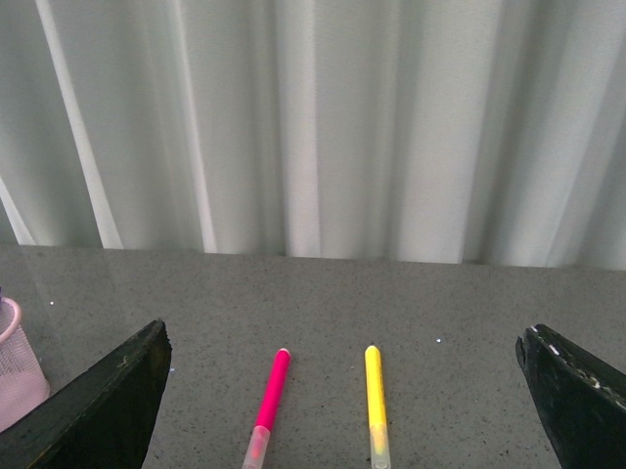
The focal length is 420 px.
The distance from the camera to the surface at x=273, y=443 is 36.0 centimetres.
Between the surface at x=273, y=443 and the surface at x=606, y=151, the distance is 54.6 centimetres.
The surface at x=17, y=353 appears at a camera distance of 35.8 centimetres.
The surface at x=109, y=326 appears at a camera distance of 50.4 centimetres.
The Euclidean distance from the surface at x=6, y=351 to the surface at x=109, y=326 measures 15.9 centimetres.
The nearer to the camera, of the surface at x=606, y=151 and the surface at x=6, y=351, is the surface at x=6, y=351.
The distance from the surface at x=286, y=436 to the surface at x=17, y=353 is 24.5 centimetres.
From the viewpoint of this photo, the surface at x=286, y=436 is 36.6 centimetres away.
